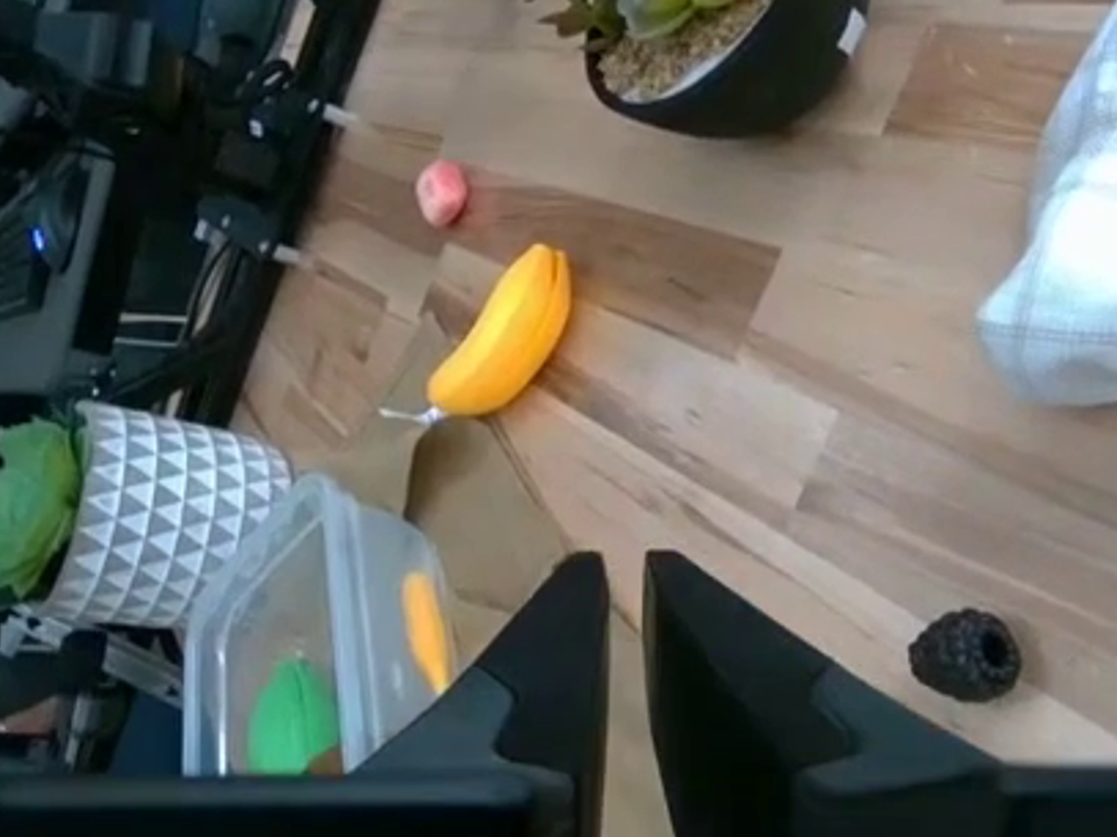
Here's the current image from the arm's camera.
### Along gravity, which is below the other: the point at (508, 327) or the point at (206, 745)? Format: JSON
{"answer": "point at (508, 327)"}

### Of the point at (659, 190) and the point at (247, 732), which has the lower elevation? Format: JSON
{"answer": "point at (659, 190)"}

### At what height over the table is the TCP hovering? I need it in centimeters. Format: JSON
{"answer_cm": 16.5}

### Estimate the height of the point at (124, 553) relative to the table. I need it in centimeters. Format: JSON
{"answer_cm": 9.0}

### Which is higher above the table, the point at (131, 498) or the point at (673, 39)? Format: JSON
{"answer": "point at (131, 498)"}

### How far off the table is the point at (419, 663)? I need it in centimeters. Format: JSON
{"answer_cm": 1.9}

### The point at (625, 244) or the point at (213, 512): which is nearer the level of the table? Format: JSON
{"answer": "point at (625, 244)"}

